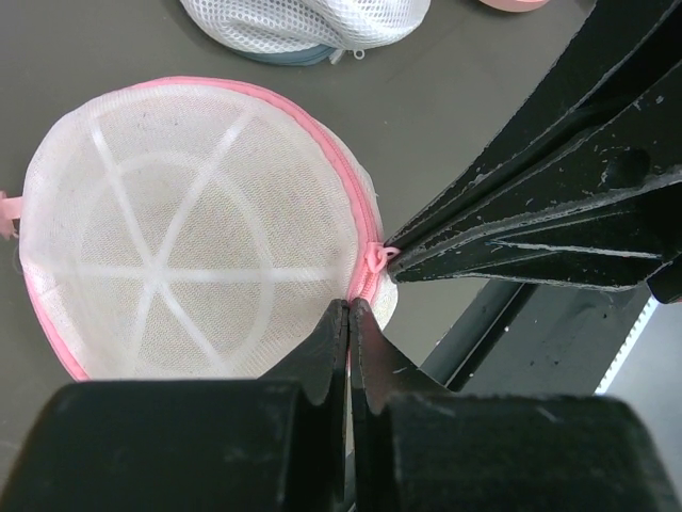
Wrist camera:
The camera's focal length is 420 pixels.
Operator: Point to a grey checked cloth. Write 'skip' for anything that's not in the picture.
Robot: skip
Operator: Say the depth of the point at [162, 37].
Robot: 272 millimeters
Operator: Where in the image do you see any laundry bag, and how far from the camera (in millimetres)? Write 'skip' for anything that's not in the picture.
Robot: [182, 245], 151 millimeters
